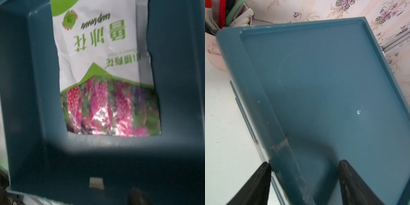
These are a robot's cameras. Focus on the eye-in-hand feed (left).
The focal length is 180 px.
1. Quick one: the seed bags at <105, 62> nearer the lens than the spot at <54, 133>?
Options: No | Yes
Yes
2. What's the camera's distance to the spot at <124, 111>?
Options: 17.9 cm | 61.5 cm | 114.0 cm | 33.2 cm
17.9 cm
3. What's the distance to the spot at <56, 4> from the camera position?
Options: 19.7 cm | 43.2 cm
19.7 cm
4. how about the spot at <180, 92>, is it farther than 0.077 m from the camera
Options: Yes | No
Yes
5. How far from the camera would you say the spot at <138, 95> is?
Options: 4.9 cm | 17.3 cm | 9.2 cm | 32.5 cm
17.3 cm
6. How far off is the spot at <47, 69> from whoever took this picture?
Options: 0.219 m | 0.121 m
0.219 m
